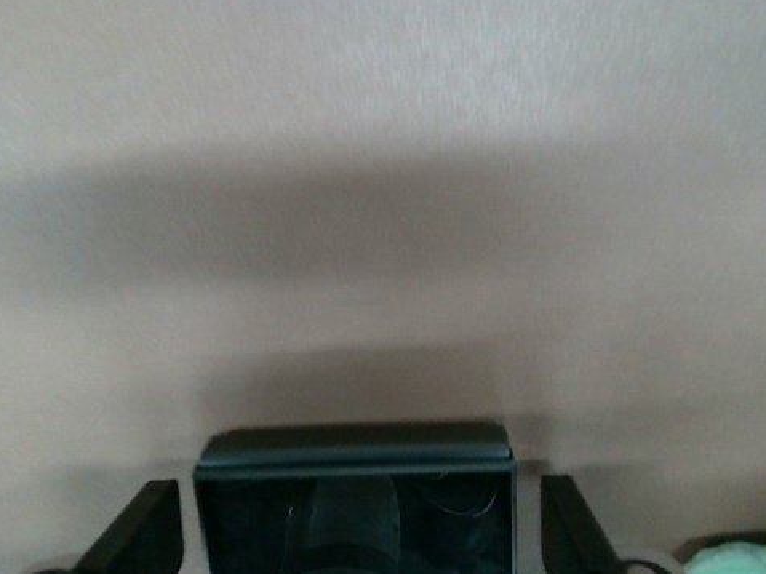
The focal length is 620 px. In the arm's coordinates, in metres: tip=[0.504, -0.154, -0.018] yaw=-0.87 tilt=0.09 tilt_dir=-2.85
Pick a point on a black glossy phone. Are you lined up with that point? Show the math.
Black glossy phone: at (414, 518)
Going straight down, the gripper lands at: (361, 489)
Gap right in the image: about 0.014 m
Gap up in the image: about 0.005 m (measured parallel to the ground, though from here the point appears below the landing spot)
Image right, in the arm's axes = (cos(yaw), sin(yaw)) = (cos(-0.87), sin(-0.87)) = (0.645, -0.764)
Image up, in the arm's axes = (-sin(yaw), cos(yaw)) = (0.764, 0.645)
Move = gap right * image right + gap up * image up = 0.014 * (0.645, -0.764) + 0.005 * (0.764, 0.645) = (0.013, -0.007) m
New position = tip + move = (0.504, -0.154) + (0.013, -0.007) = (0.517, -0.161) m
Length of the move = sqrt(0.013^2 + (-0.007)^2) = 0.015 m
Lined up (within 0.02 m)? 0.015 < 0.02, so yes
